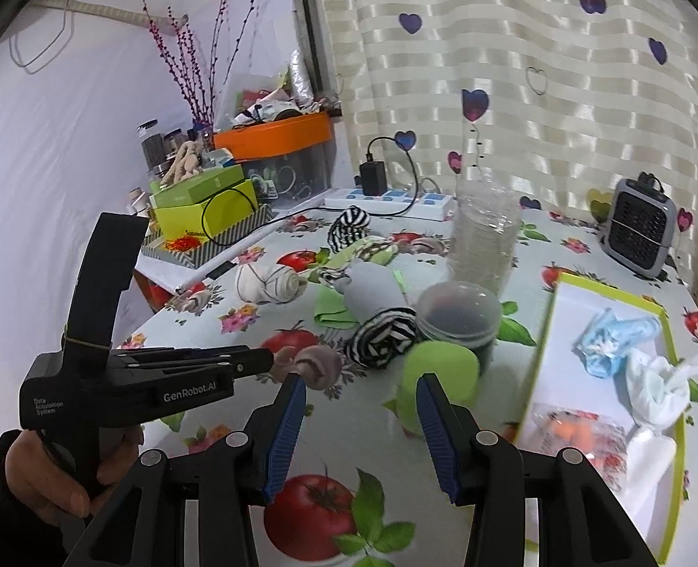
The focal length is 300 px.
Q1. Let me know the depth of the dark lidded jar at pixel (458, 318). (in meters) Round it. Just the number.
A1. 0.21

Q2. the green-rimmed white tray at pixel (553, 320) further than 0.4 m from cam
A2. nope

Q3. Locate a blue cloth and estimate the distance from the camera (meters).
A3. (614, 337), 0.17 m

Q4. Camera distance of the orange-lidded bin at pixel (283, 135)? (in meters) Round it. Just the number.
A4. 0.57

